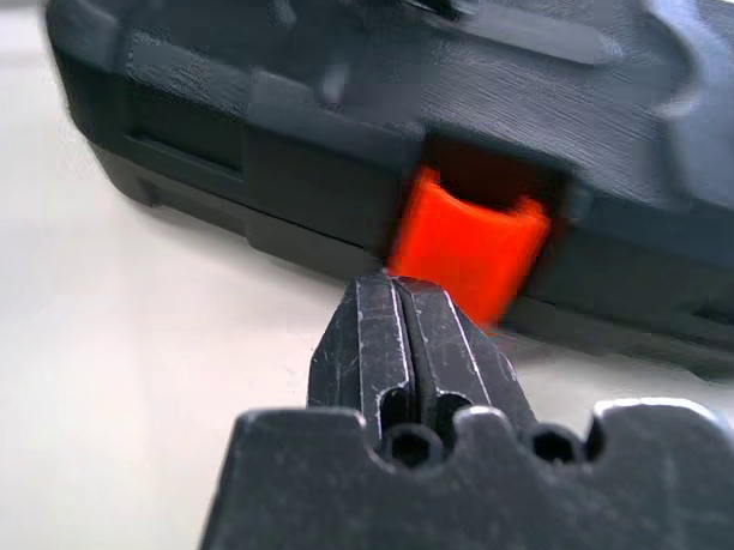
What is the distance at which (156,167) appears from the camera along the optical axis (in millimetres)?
129

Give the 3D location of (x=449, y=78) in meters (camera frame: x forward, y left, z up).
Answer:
(0.109, -0.019, 0.046)

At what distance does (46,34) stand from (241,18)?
0.05 metres

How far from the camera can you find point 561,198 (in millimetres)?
102

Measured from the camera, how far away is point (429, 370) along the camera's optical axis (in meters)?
0.06

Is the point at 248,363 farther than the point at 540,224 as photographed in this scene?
Yes

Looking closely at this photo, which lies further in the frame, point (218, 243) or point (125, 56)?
point (218, 243)

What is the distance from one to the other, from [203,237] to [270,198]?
1.79 inches

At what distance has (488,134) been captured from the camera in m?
0.10

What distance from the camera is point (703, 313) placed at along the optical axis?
0.12 m

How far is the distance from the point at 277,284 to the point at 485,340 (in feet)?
0.31

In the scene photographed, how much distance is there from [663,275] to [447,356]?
2.72 inches

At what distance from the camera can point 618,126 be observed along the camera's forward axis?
4.23 inches

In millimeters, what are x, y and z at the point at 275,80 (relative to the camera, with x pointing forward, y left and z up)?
(108, 21, 45)

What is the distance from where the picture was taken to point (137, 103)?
0.12 m

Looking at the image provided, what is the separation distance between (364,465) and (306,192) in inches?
3.24

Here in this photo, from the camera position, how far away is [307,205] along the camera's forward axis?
122 mm

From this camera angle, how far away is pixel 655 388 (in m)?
0.14

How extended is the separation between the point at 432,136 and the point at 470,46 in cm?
3.1

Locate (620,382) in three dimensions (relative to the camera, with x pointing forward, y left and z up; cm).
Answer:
(14.4, -7.7, -3.3)
